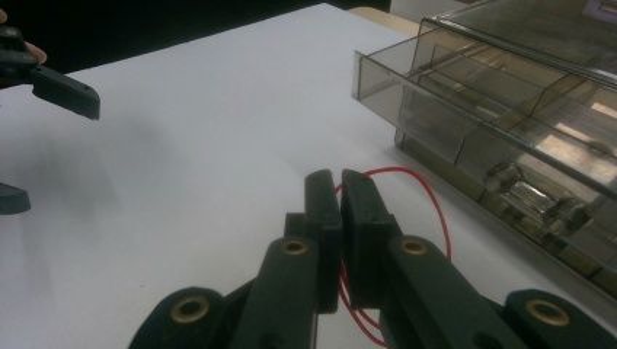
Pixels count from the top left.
Seen from the camera, the spot at pixel (x=296, y=150) lies at a depth of 0.270 metres.
From the lens, the spot at pixel (x=54, y=38) is about 0.545 metres away.
Of the two, the spot at pixel (x=249, y=90) and the spot at pixel (x=90, y=271), the one nearest the camera is the spot at pixel (x=90, y=271).
